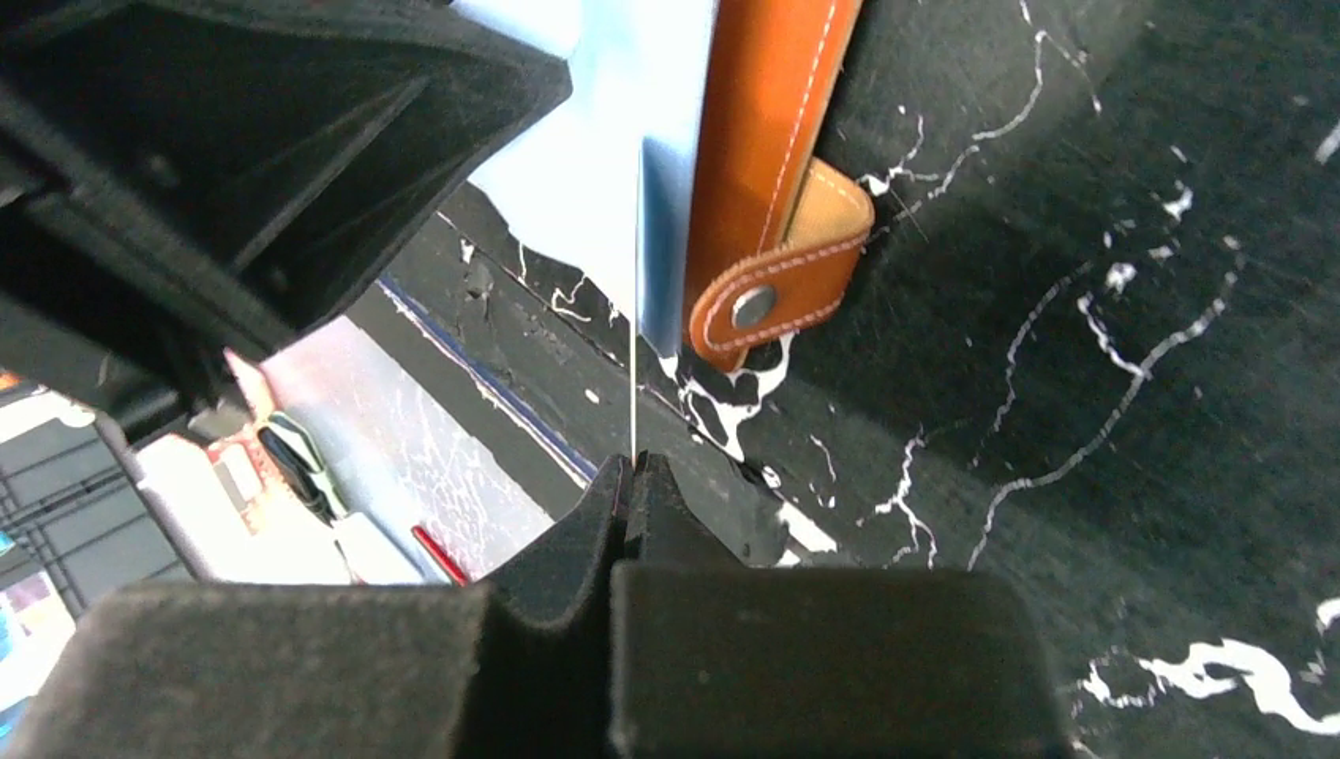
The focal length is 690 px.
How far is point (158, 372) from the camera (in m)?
0.105
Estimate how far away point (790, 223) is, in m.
0.141
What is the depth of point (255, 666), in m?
0.031
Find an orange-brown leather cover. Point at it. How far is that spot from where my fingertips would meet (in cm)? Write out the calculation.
Where the fingertips would meet: at (634, 468), depth ≈ 14.9 cm
Orange-brown leather cover: at (765, 233), depth ≈ 14.4 cm
Forward = object depth − fingertip depth = 14.4 − 14.9 = -0.5 cm
Right of the fingertips ≈ 2.8 cm
Down from the fingertips ≈ -5.0 cm
Straight-line distance = √(forward² + right² + down²) = √((-0.5)² + 2.8² + (-5.0)²) = 5.8 cm
